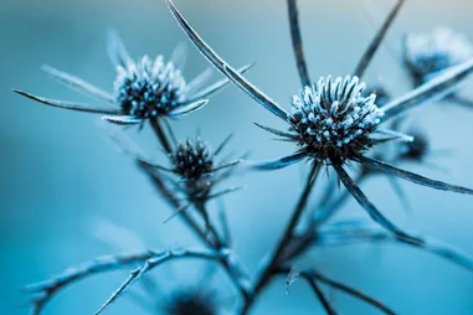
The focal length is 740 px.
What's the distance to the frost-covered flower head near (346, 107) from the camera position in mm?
107
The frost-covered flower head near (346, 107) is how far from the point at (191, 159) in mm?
24
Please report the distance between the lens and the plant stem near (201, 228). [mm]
125
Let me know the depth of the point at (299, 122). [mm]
106
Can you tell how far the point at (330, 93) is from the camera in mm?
108
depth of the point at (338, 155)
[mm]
104
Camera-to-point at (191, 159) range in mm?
108
